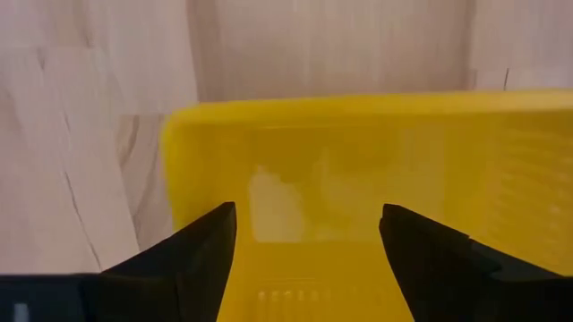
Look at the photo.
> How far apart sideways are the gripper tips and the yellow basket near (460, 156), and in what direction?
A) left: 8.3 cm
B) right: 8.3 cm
B
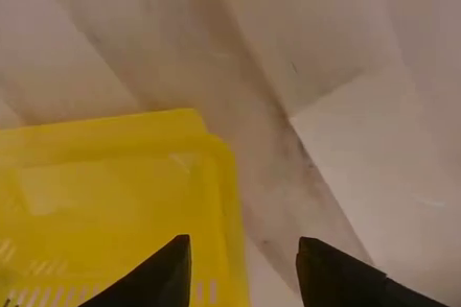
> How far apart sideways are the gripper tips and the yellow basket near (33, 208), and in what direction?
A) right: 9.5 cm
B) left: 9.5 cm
B
